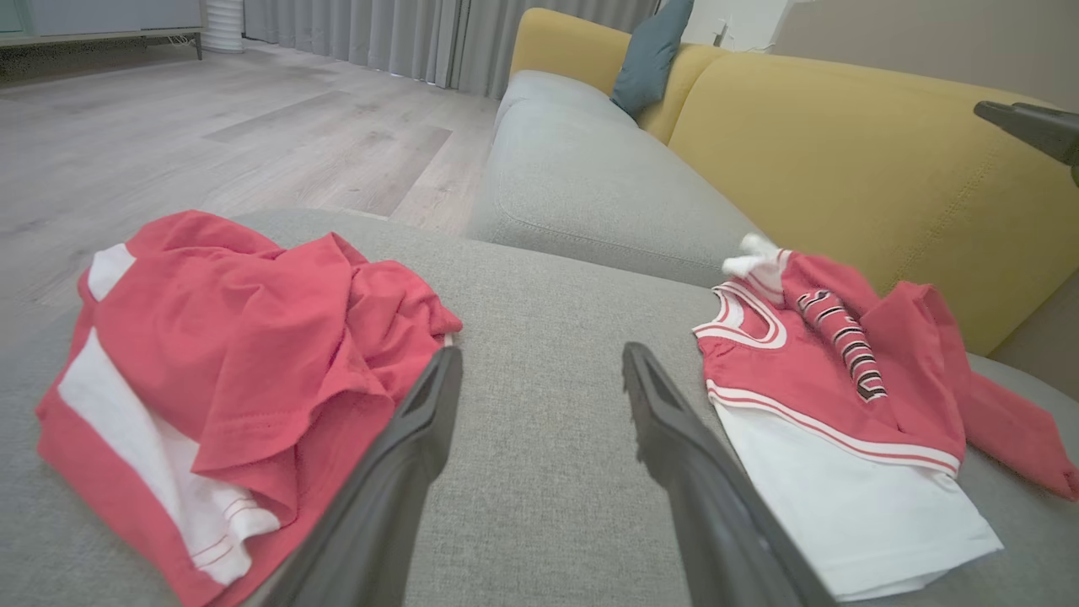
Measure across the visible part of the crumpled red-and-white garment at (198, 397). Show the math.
Physical size ≈ 16.0 cm
Opposite edges: (106, 522), (318, 238)
Size in pixels = √((318 − 106)² + (522 − 238)²) = 354 px
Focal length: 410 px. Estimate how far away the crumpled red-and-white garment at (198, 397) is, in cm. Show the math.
Depth = focal length × physical size ÷ size in pixels = 410 × 16.0 ÷ 354 = 18.5 cm
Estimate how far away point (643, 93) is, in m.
1.65
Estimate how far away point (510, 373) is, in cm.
25.5
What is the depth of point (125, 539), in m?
0.14
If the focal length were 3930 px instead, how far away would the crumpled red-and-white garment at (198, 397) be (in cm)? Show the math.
Depth = focal length × physical size ÷ size in pixels = 3930 × 16.0 ÷ 354 = 177.6 cm
